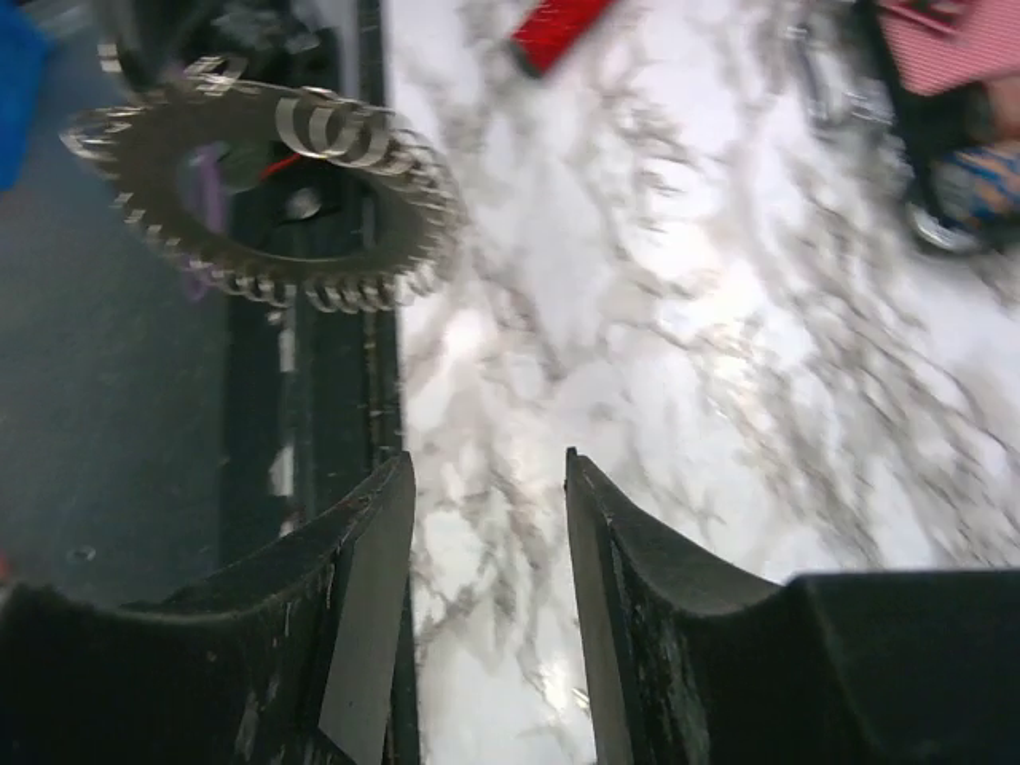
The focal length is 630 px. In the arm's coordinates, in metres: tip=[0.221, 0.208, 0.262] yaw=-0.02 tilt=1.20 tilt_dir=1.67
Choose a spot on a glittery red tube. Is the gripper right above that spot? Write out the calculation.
Glittery red tube: at (558, 23)
Where the gripper would land: (622, 540)
Error right in the image ≈ -0.020 m
Error up in the image ≈ 0.376 m
Image right, in the arm's axes = (cos(yaw), sin(yaw)) = (cos(-0.02), sin(-0.02)) = (1.000, -0.020)
Image up, in the arm's axes = (-sin(yaw), cos(yaw)) = (0.020, 1.000)
Move = error right × image right + error up × image up = -0.020 × (1.000, -0.020) + 0.376 × (0.020, 1.000) = (-0.012, 0.376) m
Target = tip + move = (0.221, 0.208) + (-0.012, 0.376) = (0.209, 0.584) m
Distance to move = √((-0.012)² + 0.376²) = 0.376 m
Lined up (within 0.02 m)? 0.376 ≥ 0.02, so no
